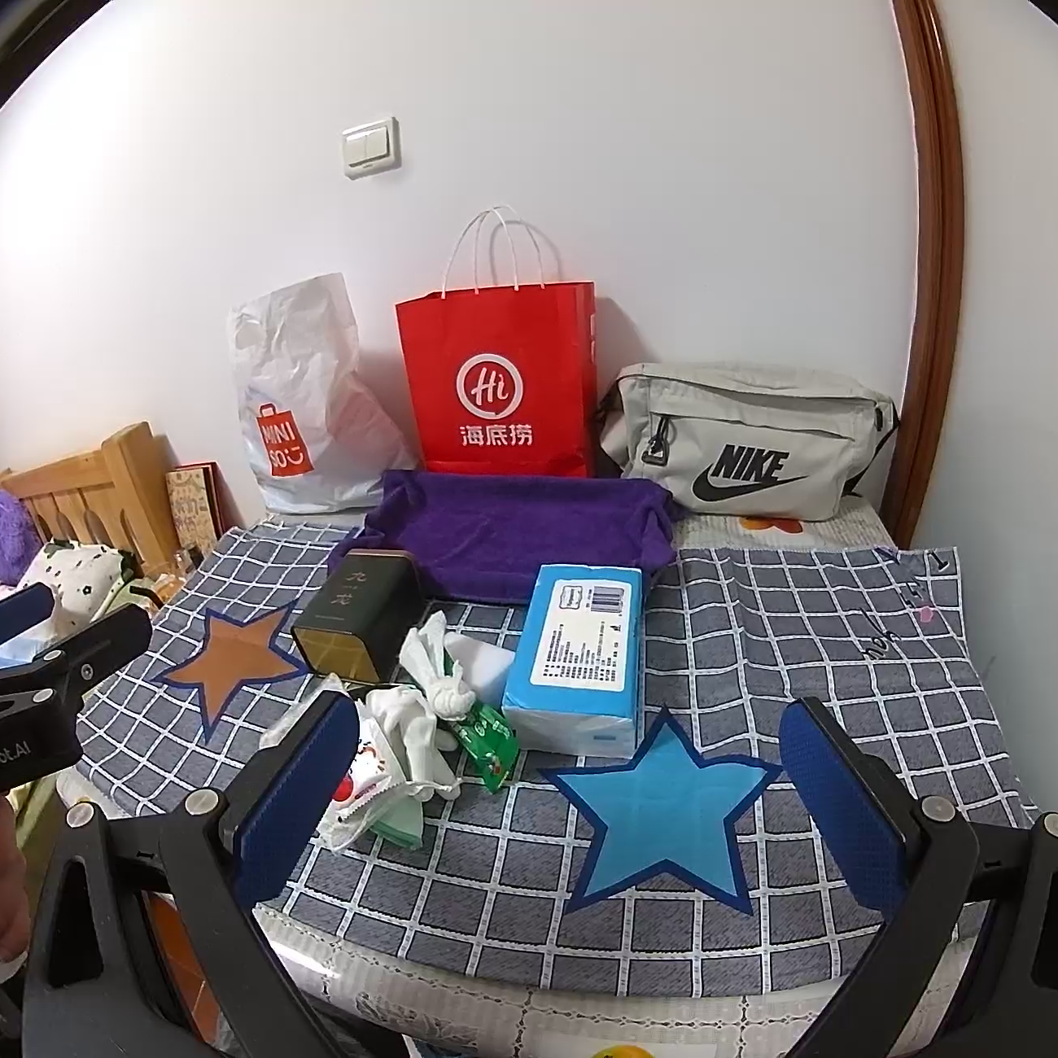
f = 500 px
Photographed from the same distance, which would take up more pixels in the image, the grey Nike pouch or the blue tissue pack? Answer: the grey Nike pouch
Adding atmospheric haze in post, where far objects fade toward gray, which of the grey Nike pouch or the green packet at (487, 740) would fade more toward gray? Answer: the grey Nike pouch
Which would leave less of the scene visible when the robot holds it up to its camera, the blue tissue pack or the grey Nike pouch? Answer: the grey Nike pouch
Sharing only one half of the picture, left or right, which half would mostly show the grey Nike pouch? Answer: right
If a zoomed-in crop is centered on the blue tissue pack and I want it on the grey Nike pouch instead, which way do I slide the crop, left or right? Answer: right
